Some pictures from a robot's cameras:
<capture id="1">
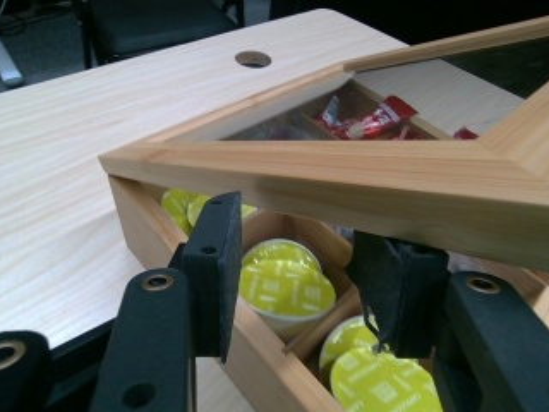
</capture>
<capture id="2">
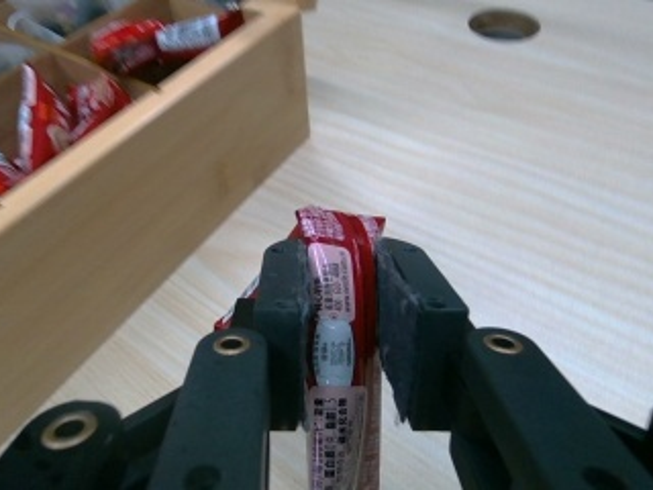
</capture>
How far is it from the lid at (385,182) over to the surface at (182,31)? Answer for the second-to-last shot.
107.5 centimeters
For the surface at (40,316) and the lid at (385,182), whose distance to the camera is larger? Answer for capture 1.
the surface at (40,316)
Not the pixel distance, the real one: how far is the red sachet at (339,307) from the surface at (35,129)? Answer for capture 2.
13.9 centimeters
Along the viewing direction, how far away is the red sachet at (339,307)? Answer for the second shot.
8.0 centimeters
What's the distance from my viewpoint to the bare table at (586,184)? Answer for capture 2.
23.0 centimeters
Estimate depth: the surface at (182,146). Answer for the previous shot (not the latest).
18.8 centimeters
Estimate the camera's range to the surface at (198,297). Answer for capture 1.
7.7 centimeters
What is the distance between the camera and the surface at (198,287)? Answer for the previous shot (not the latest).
7.7 centimeters
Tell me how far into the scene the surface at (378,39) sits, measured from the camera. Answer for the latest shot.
32.6 centimeters
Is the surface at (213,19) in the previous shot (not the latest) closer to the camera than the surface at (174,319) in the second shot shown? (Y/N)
N
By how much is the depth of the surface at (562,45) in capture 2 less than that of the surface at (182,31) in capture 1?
69.8 centimeters
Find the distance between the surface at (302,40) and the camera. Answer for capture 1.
56.1 centimeters
